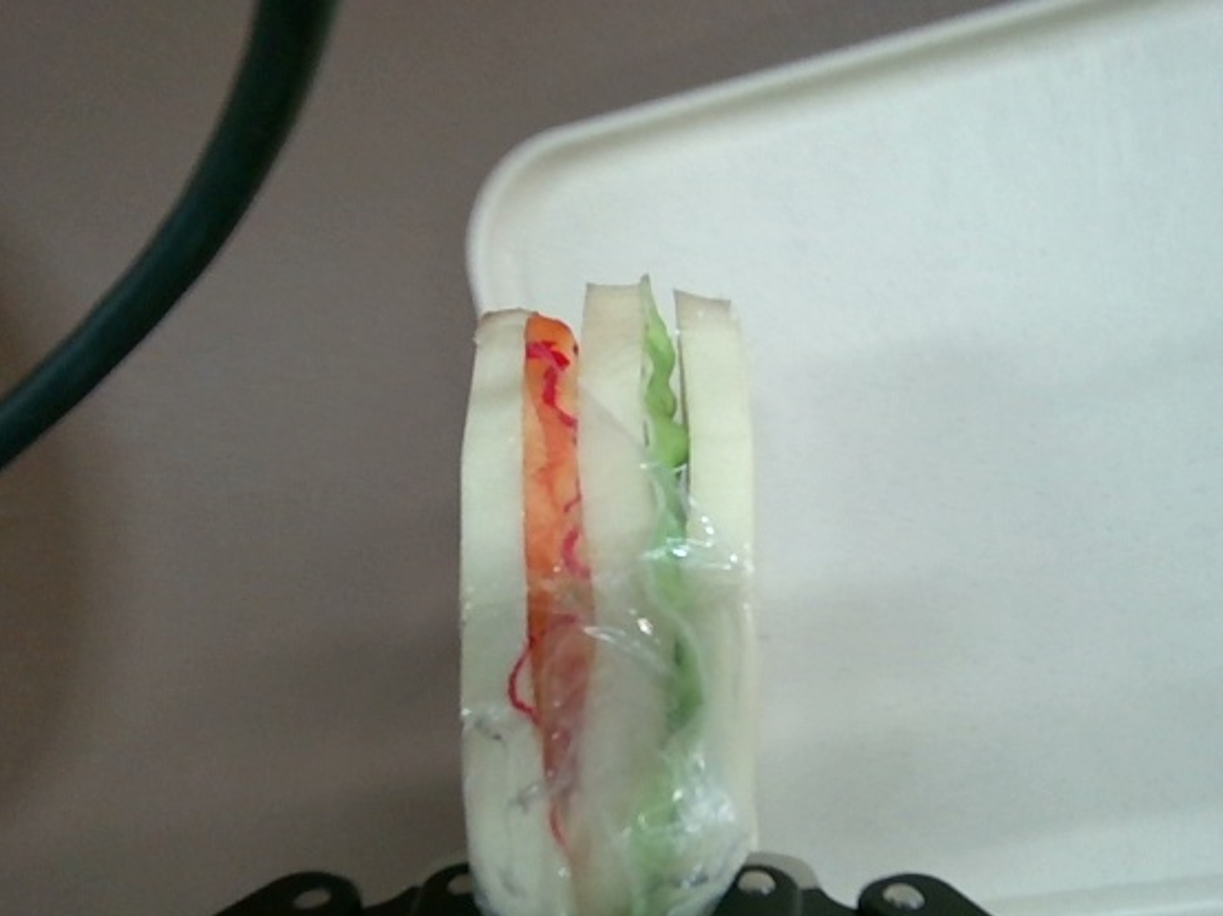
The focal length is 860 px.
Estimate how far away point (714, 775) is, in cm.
12.2
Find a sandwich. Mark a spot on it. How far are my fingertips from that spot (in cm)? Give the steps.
Where the fingertips would meet: at (635, 815), depth ≈ 16.3 cm
Sandwich: at (612, 663), depth ≈ 12.4 cm
Ahead = object depth − fingertip depth = 12.4 − 16.3 = -3.9 cm
Right of the fingertips ≈ 0.0 cm
Down from the fingertips ≈ -3.5 cm
Total distance = √(ahead² + right² + down²) = √((-3.9)² + 0.0² + (-3.5)²) = 5.2 cm
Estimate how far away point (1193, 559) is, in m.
0.244
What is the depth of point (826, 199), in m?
0.242
